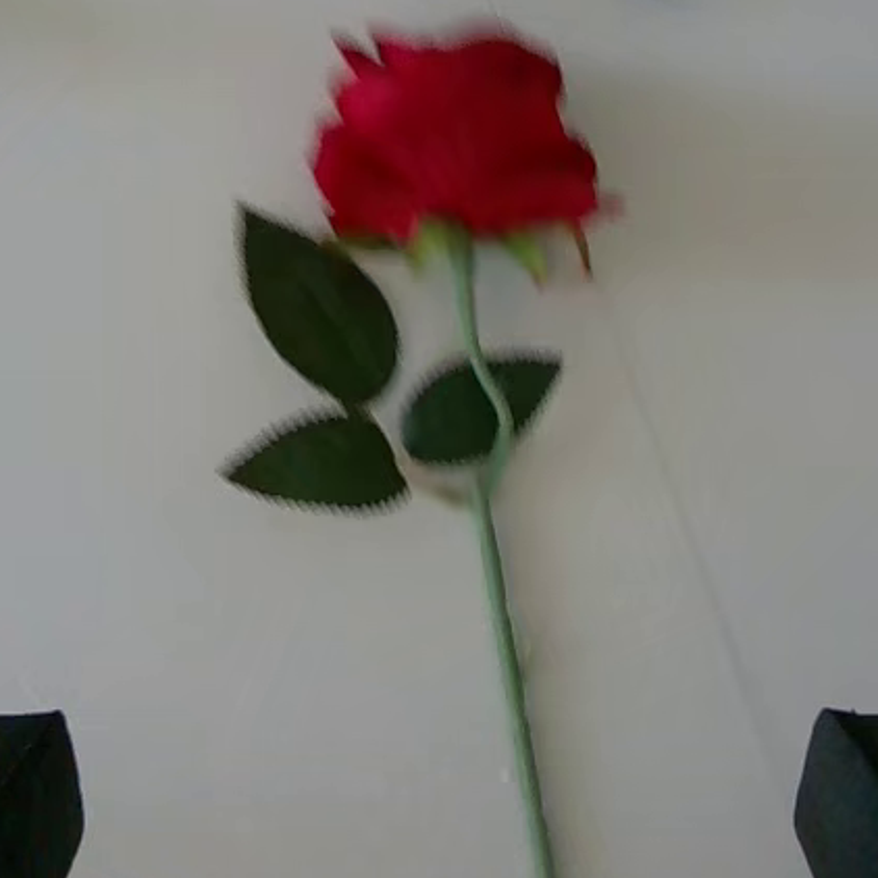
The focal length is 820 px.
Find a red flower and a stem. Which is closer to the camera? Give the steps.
Red flower: at (477, 132), depth ≈ 21.7 cm
Stem: at (462, 261), depth ≈ 26.0 cm
Compare the depths: 21.7 < 26.0
Answer: red flower
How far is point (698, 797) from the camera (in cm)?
28.0
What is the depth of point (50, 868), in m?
0.100
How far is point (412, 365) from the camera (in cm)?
27.4
